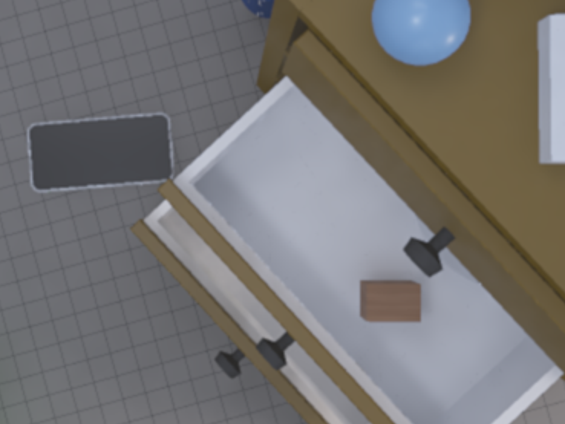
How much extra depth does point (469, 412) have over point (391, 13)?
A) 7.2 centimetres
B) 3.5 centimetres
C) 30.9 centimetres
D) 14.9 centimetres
C

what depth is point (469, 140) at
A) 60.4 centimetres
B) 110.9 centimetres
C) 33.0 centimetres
A

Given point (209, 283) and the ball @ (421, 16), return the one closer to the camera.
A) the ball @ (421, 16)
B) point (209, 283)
A

